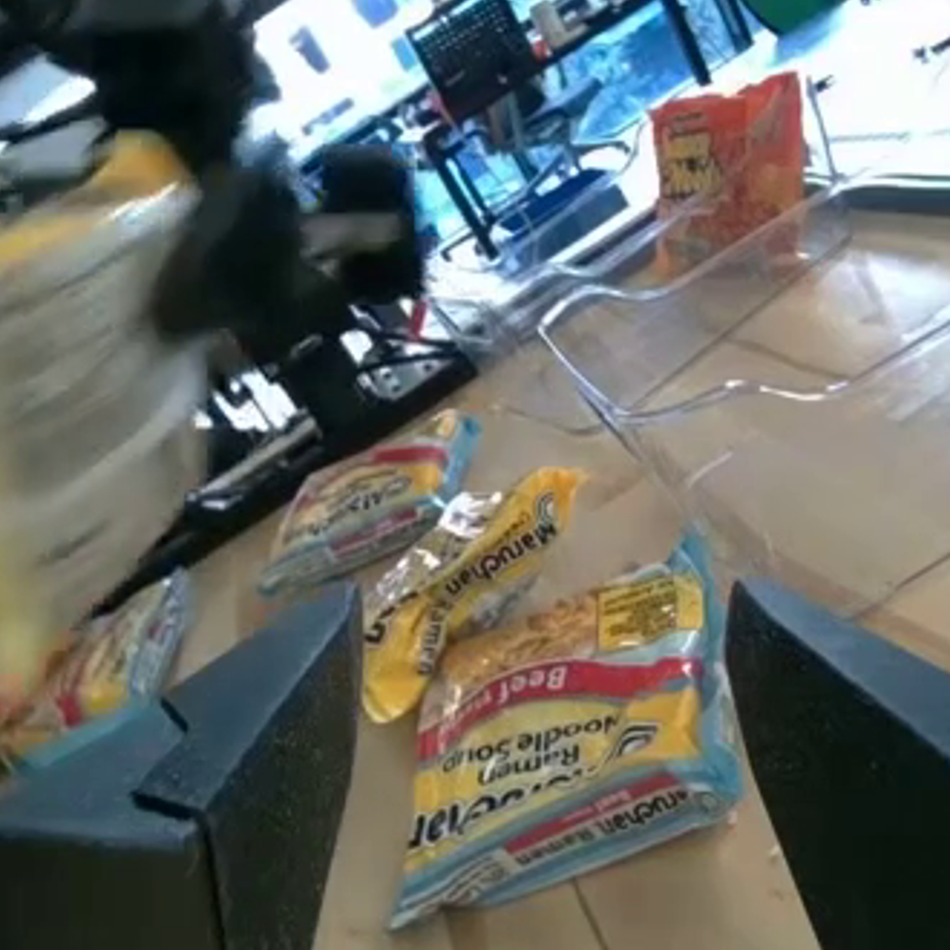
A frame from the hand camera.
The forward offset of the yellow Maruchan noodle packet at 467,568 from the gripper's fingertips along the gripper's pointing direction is 26 centimeters.
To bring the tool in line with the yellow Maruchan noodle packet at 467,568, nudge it left.
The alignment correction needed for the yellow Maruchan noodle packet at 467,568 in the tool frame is 2 centimeters left and 12 centimeters down.
